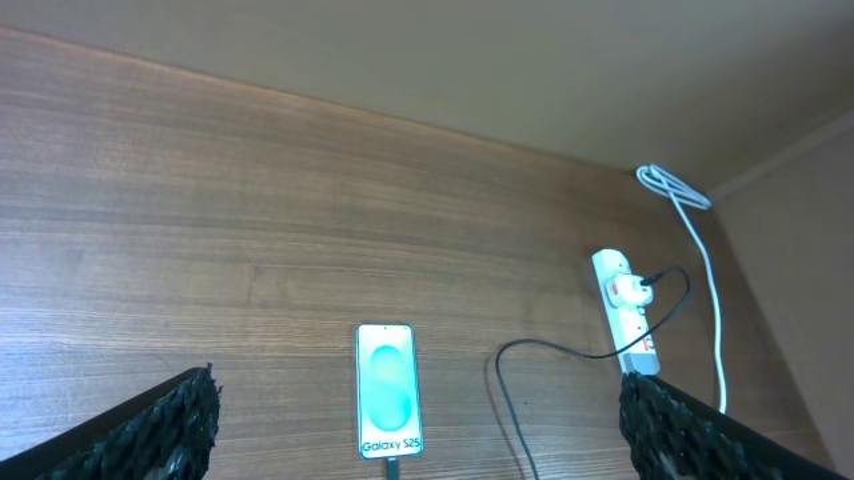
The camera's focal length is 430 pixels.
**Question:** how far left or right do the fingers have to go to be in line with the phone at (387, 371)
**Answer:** 0.05 m to the left.

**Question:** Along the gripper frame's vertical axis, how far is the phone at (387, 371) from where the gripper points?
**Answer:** 0.28 m down.

